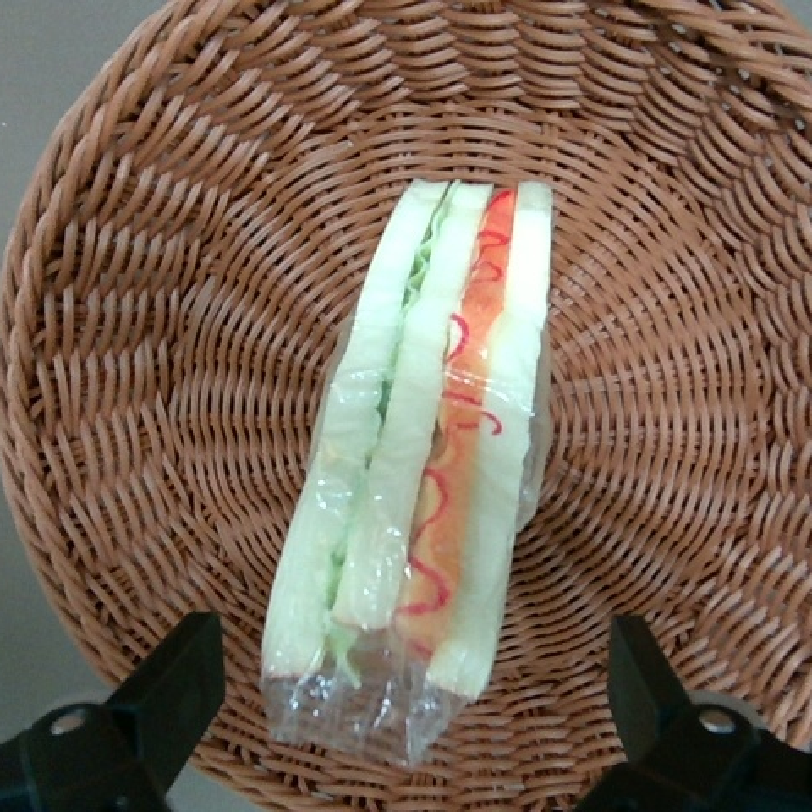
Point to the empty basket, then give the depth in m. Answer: I can't find the empty basket in this picture.
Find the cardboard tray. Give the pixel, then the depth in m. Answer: I can't answer that: there isn't a cardboard tray in the photo.
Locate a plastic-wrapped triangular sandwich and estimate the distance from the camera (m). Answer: (425, 533), 0.14 m
